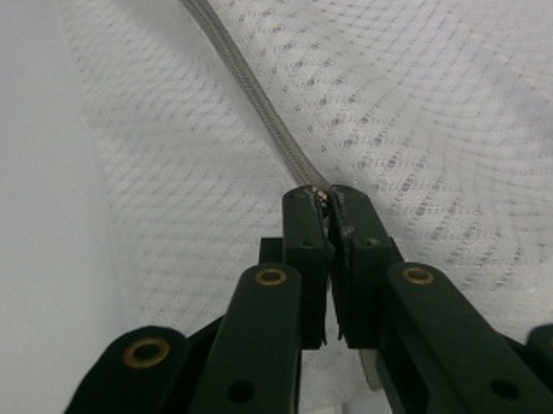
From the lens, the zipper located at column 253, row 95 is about 0.13 m away.
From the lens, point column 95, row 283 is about 0.14 m away.
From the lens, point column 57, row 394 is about 0.13 m away.
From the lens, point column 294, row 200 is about 0.09 m away.
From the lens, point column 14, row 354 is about 0.14 m away.
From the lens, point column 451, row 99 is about 0.14 m away.
